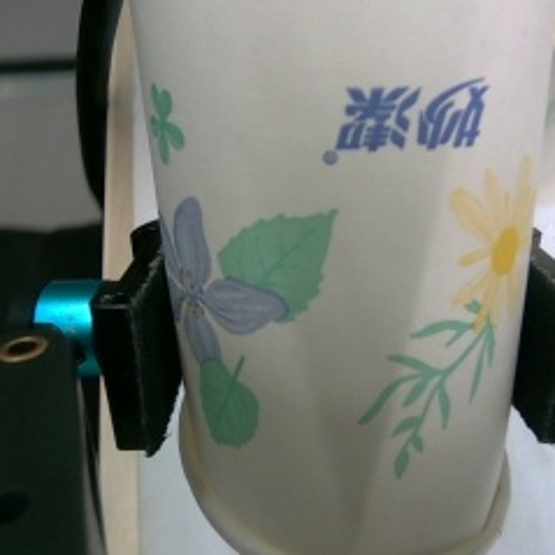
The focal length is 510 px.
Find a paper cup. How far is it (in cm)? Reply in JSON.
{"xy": [347, 110], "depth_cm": 5.9}
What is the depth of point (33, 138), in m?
1.207
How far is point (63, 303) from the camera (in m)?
0.082
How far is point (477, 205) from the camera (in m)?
0.066
